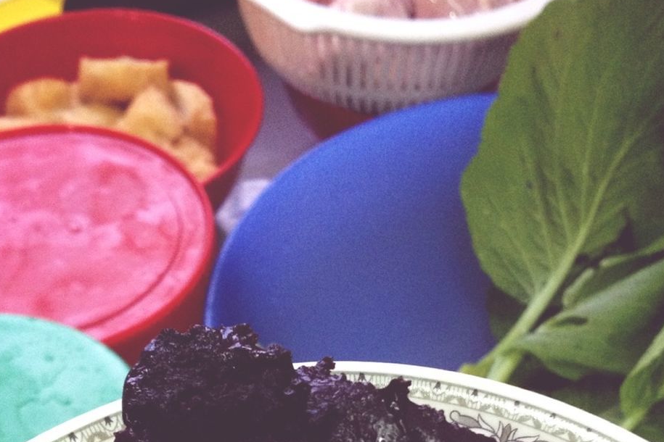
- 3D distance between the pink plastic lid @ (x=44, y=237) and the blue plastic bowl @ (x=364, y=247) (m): 0.145
